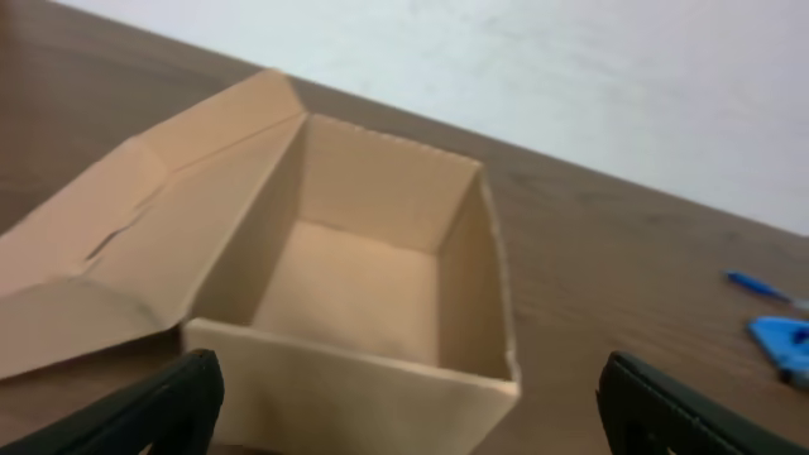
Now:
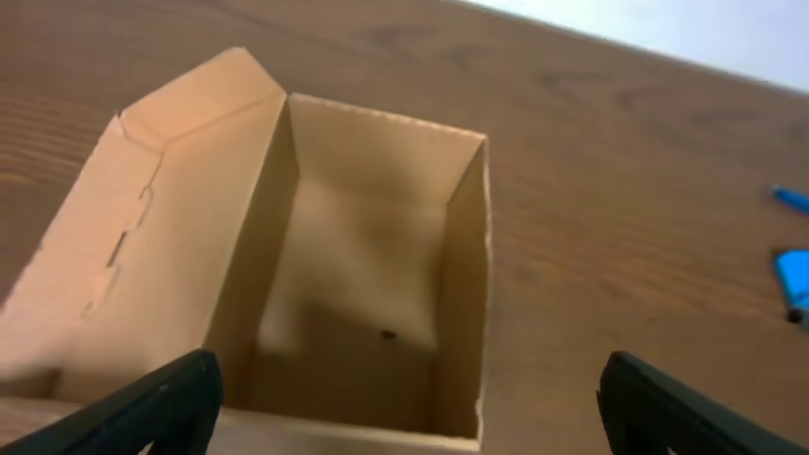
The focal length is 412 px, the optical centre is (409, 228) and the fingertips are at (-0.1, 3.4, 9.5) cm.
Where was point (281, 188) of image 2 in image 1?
[279, 216]
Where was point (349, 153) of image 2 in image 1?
[353, 184]
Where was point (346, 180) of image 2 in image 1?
[344, 219]
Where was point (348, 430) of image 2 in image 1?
[368, 357]
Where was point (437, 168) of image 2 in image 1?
[434, 203]
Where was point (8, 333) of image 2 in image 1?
out of view
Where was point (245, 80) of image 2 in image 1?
[272, 99]
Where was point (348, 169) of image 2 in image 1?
[347, 205]
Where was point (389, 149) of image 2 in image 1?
[392, 177]
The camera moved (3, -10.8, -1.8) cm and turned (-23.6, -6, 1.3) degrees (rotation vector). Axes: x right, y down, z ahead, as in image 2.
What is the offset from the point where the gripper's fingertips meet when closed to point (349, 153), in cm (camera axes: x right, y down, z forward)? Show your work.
In image 1: (353, 184)
Lens distortion: small
With the camera's turn undone = (353, 184) rotated by (23.6, 6, -1.3) degrees = (389, -5)
Disparity in y = -5 - 153 = -158 px
Pixels from centre = -5 - 228 = -233 px
Depth = (focal length * move down - pixels from centre * move ahead) / disparity = (412 * (-10.8) - (-233) * (-1.8)) / (-158) = (-4449.6 - 419.4) / (-158) = -4869 / (-158) = 30.8 cm
Right of the camera = (x - centre x) * depth / focal length = (349 - 409) * 30.8 / 412 = -4.5 cm
Down from the camera = (y - centre y) * depth / focal length = (153 - 228) * 30.8 / 412 = -5.6 cm
Offset = (right, down, depth) - fingertips = (-4.5, -5.6, 30.8) - (-0.1, 3.4, 9.5) = (-4.4, -9.0, 21.3) cm
Between the fingers? no
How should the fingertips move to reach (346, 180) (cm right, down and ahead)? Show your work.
In image 1: (344, 219)
Lens distortion: small
With the camera's turn undone = (344, 219) rotated by (23.6, 6, -1.3) degrees = (382, 39)
Disparity in y = 39 - 180 = -141 px
Pixels from centre = 39 - 228 = -189 px
Depth = (focal length * move down - pixels from centre * move ahead) / disparity = (412 * (-10.8) - (-189) * (-1.8)) / (-141) = (-4449.6 - 340.2) / (-141) = -4789.8 / (-141) = 34.0 cm
Right of the camera = (x - centre x) * depth / focal length = (346 - 409) * 34.0 / 412 = -5.2 cm
Down from the camera = (y - centre y) * depth / focal length = (180 - 228) * 34.0 / 412 = -4.0 cm
Offset = (right, down, depth) - fingertips = (-5.2, -4.0, 34.0) - (-0.1, 3.4, 9.5) = (-5.1, -7.4, 24.5) cm
Between the fingers? no
